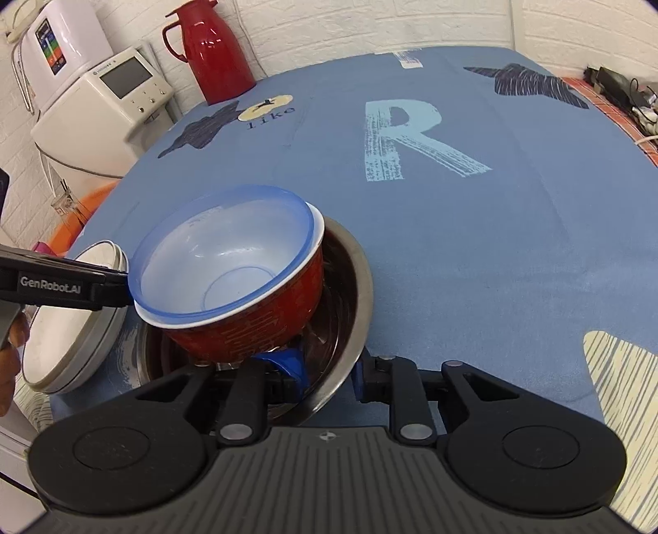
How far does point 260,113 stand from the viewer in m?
0.487

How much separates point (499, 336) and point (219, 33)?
0.802 meters

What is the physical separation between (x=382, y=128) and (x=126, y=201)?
1.377 feet

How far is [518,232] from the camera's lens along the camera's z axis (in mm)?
193

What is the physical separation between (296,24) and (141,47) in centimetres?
47.4

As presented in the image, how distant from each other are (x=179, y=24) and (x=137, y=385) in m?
0.787

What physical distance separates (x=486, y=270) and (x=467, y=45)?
716mm

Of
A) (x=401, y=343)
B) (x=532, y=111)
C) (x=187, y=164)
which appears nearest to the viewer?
(x=401, y=343)

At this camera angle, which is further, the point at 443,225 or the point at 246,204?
the point at 443,225

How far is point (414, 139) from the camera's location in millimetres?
302

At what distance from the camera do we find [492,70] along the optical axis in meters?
0.415

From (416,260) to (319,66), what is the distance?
25.85 inches

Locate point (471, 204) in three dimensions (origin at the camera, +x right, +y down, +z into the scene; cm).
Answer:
(11.3, -5.0, 22.2)

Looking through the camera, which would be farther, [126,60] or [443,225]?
[126,60]

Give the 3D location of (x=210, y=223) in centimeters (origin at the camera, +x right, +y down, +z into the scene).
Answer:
(-6.8, -2.6, 16.7)

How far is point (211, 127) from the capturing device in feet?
1.730

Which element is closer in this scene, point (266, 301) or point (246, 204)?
point (266, 301)

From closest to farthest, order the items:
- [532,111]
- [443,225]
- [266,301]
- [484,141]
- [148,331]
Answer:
[266,301] < [148,331] < [443,225] < [484,141] < [532,111]

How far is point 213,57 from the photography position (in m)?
0.573

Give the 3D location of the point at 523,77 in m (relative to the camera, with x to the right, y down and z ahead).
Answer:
(0.339, -0.332, 0.376)

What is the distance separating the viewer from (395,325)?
0.587 ft

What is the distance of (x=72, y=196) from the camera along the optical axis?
2.080 feet

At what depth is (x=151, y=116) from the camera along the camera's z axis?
0.669 m
